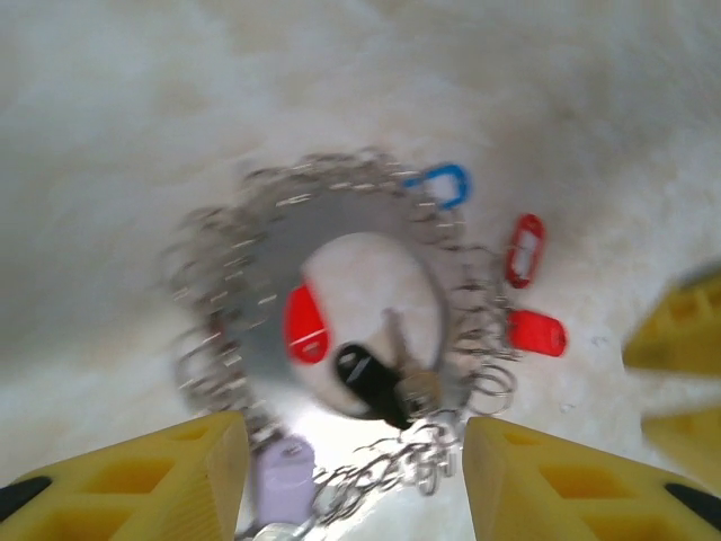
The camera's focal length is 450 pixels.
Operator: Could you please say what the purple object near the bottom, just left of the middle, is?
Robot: It looks like a lilac plastic tag with a small hole near its top.
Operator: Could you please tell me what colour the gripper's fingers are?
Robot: Yellow, with some black.
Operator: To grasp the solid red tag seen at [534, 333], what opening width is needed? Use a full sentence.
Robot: The span of the solid red tag seen at [534, 333] from edge to edge is 21 millimetres.
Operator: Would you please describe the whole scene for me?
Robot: A shiny metal ring lies on a pale, mottled surface, with many small wire loops and chain links around it. Several colourful plastic tags are scattered in and around the ring, and parts of a gripper show at the lower and right edges. The picture is somewhat blurry.
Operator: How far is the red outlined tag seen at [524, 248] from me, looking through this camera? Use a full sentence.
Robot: The distance between the lens and the red outlined tag seen at [524, 248] is 261 millimetres.
